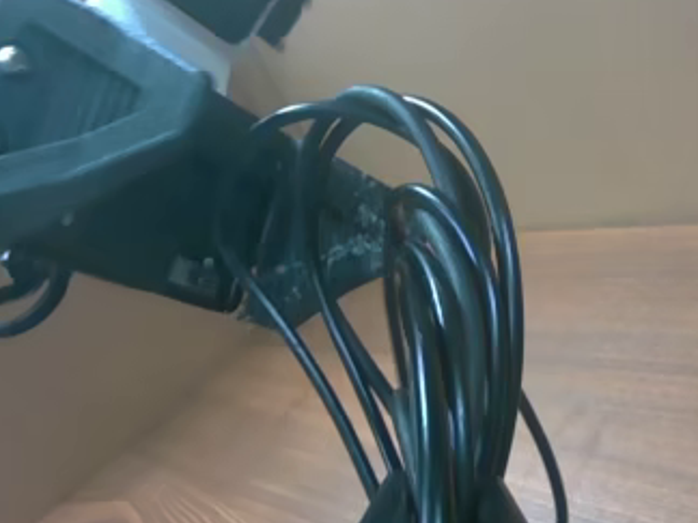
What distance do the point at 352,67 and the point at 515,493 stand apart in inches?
25.31

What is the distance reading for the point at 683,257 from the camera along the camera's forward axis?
685mm

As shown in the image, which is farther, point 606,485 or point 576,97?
point 576,97

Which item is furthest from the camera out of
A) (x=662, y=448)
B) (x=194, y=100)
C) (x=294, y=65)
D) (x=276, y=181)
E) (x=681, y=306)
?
(x=294, y=65)

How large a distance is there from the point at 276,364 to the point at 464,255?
2.934 feet

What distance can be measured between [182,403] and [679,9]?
803 mm

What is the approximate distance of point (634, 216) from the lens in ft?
2.591

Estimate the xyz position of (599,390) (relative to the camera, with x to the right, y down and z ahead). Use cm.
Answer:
(22.0, 11.3, 58.6)

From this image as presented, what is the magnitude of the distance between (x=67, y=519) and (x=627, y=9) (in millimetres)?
863

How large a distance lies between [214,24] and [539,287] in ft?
2.025

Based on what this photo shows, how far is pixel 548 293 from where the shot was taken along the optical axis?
30.02 inches

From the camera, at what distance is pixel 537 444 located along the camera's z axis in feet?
1.868

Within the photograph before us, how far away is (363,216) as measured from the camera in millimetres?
210

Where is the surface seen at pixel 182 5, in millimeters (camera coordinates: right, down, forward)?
(-53, -83, 234)

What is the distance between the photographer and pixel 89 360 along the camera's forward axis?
38.10 inches

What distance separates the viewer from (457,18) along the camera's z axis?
0.798 metres

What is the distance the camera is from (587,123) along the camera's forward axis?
0.759 metres

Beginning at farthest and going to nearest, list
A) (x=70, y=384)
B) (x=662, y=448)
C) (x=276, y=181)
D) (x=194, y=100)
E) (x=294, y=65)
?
(x=294, y=65) → (x=70, y=384) → (x=662, y=448) → (x=276, y=181) → (x=194, y=100)

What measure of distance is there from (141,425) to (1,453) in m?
0.164

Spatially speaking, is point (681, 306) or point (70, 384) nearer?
point (681, 306)

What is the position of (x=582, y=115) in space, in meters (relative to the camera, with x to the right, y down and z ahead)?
(0.265, -0.165, 0.756)

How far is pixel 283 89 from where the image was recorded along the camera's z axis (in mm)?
1126
